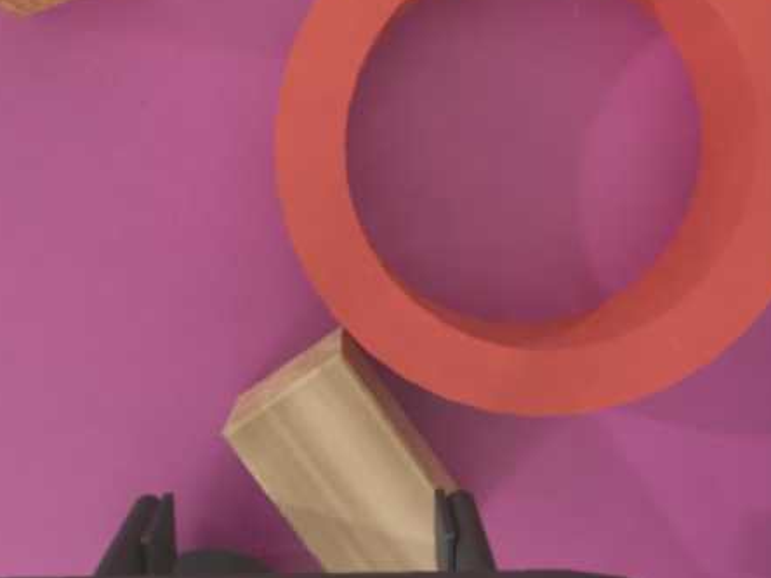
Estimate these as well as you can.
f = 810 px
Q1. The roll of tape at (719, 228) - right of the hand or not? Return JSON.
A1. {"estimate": true}

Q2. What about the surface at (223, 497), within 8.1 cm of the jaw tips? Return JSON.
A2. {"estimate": true}

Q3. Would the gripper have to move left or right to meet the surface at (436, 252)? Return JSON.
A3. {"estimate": "right"}

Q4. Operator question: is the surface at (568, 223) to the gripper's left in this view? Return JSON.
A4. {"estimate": false}

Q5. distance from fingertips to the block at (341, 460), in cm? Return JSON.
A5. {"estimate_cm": 1.4}

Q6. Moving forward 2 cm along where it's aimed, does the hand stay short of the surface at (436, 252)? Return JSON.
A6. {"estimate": true}

